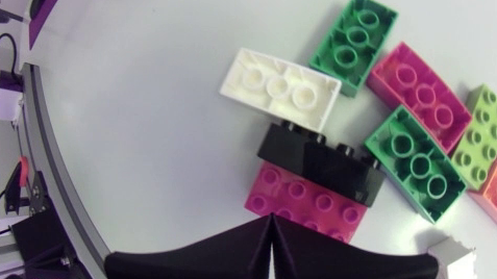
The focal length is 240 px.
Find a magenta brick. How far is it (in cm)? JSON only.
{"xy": [288, 196], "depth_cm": 12.6}
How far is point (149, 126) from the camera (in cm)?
17.1
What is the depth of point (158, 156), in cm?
16.8
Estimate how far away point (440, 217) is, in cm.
10.5
